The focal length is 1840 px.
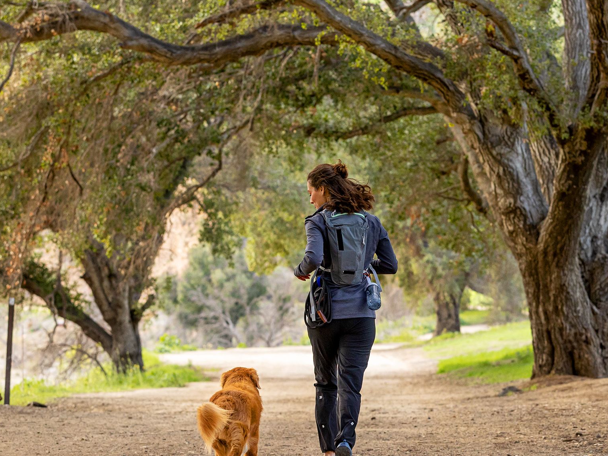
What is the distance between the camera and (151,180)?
30.9m

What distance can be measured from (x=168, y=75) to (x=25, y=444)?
35.4 ft

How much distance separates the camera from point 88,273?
134ft

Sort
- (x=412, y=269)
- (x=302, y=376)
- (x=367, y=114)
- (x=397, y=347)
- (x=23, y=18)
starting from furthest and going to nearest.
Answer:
(x=397, y=347) > (x=412, y=269) > (x=302, y=376) > (x=367, y=114) > (x=23, y=18)

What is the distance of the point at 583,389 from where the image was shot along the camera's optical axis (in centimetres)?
2414

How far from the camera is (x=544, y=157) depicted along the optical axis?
1116 inches

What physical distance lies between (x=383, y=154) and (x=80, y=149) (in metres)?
11.4

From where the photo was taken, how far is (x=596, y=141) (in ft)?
76.5

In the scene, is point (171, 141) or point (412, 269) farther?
point (412, 269)

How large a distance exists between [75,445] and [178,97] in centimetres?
1326

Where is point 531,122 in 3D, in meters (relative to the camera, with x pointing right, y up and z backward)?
(2.84, 1.32, -22.91)

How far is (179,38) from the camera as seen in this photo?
86.3ft

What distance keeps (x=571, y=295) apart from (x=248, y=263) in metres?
40.2

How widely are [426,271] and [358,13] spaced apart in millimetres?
39938

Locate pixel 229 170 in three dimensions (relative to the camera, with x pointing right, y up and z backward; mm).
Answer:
(-1792, 1374, -44305)

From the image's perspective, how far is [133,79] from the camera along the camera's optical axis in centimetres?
2588

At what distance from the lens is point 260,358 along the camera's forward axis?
6167 centimetres

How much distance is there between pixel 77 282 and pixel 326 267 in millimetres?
34296

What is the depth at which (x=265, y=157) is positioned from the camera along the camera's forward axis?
2007 inches

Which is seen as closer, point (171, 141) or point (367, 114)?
point (171, 141)

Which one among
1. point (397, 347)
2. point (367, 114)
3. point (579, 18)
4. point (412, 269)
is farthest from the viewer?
point (397, 347)

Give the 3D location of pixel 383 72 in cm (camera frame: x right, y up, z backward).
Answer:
(113, 221, -2618)

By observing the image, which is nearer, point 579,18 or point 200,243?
point 579,18
